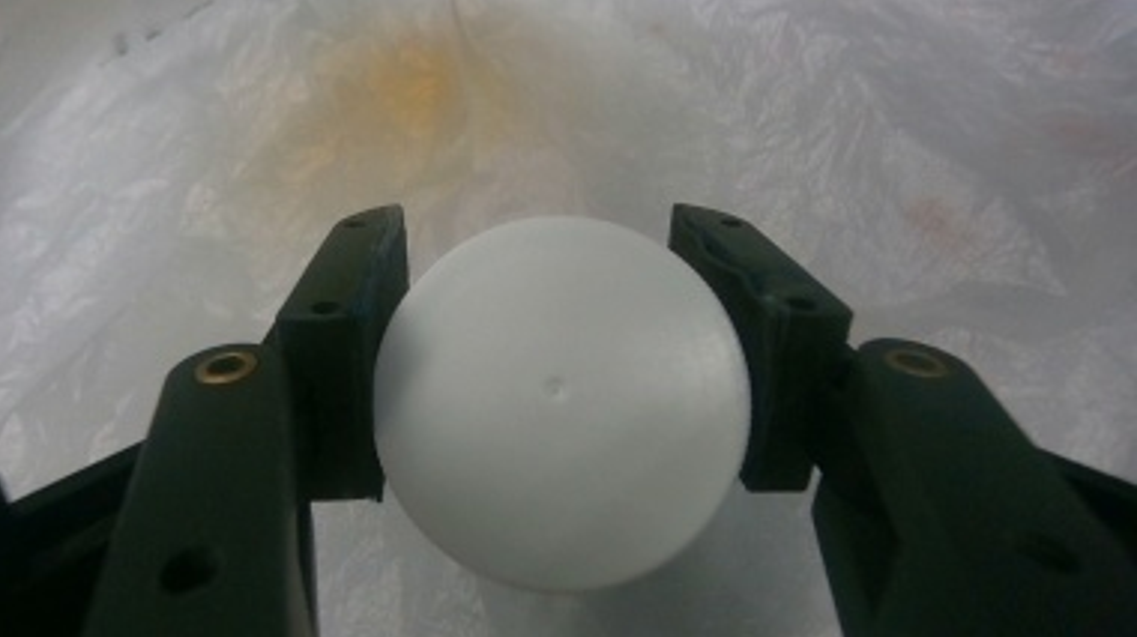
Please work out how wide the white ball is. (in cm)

Approximately 4.7 cm.

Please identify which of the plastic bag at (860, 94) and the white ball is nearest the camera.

The white ball is nearer.

